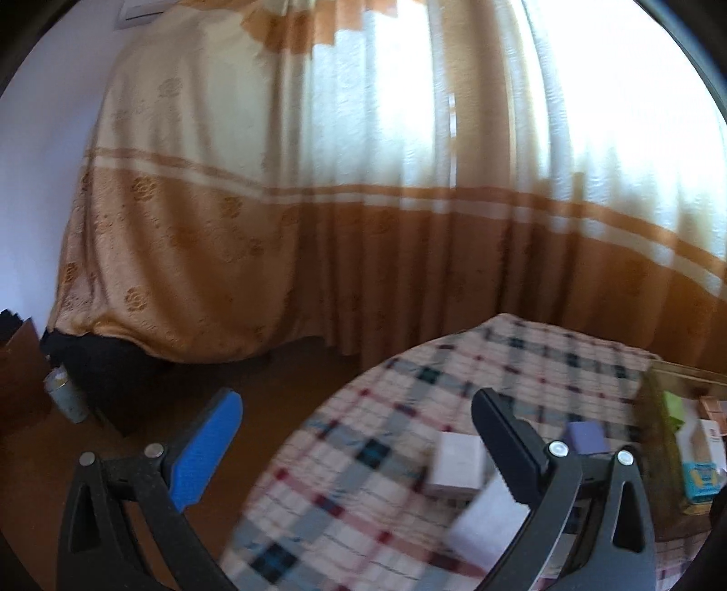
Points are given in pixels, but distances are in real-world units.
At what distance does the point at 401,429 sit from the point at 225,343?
90.6 cm

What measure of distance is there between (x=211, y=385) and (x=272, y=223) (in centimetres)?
74.8

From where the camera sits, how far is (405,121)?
62.5cm

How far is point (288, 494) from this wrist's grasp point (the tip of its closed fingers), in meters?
0.101

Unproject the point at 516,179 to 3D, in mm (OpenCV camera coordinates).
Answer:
(334, -274, 461)

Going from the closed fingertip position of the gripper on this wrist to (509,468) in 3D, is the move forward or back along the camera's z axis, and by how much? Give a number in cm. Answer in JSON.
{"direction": "back", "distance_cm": 6.1}

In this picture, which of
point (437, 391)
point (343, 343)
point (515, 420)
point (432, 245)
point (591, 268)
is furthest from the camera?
point (343, 343)

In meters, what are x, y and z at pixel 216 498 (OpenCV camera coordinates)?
(-0.443, 0.596, 0.659)

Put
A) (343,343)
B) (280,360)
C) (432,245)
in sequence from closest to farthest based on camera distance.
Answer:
(432,245), (343,343), (280,360)

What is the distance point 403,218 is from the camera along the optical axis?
73.9 cm

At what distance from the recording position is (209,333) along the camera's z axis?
0.884 metres

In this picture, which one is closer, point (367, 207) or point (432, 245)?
point (432, 245)

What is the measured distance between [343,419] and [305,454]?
46 millimetres

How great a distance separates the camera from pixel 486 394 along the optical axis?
98 mm

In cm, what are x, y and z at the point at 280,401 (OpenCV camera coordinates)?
(-30.8, 36.6, 106.6)

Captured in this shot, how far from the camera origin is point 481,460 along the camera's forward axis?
160 mm

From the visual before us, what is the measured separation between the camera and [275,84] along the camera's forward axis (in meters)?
0.824

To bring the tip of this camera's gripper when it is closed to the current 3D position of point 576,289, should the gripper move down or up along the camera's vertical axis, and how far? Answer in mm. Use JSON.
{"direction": "up", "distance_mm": 78}

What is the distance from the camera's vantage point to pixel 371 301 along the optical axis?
943mm

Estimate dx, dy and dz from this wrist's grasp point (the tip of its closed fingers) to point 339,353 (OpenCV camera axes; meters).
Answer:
(-0.079, 0.171, 1.203)

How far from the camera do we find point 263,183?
936 mm

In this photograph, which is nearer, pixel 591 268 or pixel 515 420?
pixel 515 420

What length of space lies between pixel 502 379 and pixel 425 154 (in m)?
0.600

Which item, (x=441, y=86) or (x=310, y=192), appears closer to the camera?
(x=441, y=86)

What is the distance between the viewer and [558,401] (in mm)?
220

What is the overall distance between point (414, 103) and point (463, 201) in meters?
0.317

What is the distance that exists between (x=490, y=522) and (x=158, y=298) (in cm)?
93.0
